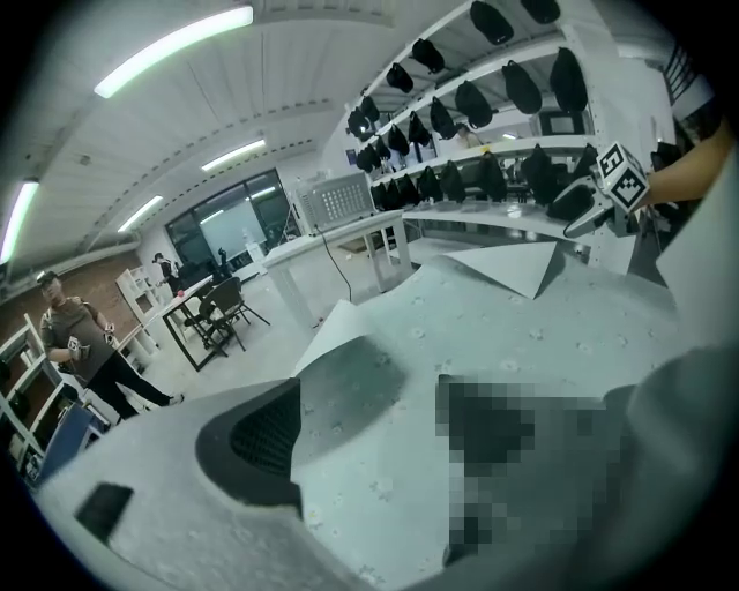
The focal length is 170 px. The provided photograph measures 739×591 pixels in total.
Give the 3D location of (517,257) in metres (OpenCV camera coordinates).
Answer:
(0.374, -0.091, 0.357)

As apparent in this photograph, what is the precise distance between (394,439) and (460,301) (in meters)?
0.251

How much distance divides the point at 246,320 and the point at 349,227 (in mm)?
2009

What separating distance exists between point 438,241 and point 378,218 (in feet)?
4.792

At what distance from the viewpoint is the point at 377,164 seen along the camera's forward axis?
1.506 m

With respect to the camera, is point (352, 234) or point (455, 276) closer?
point (455, 276)

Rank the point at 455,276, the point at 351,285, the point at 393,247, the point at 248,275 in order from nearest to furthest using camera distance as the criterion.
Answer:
1. the point at 455,276
2. the point at 351,285
3. the point at 393,247
4. the point at 248,275

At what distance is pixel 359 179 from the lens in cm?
90.6

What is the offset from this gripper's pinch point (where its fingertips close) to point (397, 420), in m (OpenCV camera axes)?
(0.024, 0.090, 0.060)

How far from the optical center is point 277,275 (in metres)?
0.793

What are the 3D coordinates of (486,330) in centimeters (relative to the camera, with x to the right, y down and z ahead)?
(17.9, 5.6, 23.4)

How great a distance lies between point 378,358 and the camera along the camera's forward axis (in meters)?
0.254

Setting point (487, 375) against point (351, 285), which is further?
point (351, 285)

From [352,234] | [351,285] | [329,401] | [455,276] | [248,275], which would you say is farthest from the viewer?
[248,275]

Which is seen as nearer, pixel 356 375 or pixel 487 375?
pixel 487 375

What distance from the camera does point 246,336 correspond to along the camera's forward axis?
1.767 meters

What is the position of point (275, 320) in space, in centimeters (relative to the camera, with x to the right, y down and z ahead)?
(-111.6, 31.3, 190.8)

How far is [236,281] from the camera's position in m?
1.481

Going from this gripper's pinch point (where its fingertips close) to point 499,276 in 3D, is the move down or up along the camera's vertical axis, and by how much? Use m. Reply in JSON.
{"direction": "up", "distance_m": 0.092}

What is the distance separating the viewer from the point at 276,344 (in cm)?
149.8

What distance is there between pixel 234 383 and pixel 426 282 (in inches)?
66.71

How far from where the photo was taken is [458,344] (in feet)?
0.761

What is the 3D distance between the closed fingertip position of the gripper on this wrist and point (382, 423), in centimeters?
11.3

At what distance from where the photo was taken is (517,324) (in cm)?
22.0

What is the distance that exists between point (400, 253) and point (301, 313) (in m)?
0.701

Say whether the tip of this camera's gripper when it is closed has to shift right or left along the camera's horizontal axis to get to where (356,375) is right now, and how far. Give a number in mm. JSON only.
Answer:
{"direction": "left", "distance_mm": 27}
